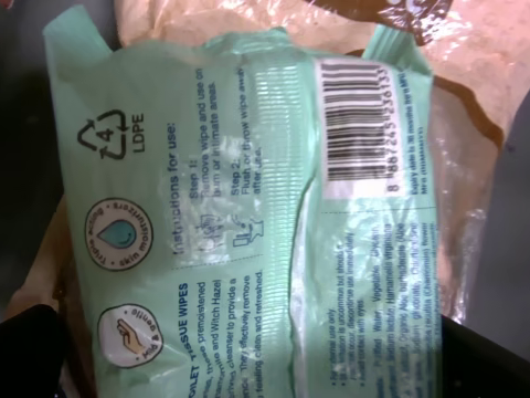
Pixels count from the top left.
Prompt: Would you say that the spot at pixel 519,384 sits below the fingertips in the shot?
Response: yes

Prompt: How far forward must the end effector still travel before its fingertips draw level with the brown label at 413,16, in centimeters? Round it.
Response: 5

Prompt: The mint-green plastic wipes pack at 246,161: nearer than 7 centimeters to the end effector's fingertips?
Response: yes

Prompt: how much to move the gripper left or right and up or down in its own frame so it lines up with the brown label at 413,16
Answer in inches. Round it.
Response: right: 2, up: 3

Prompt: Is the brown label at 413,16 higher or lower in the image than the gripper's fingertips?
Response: higher

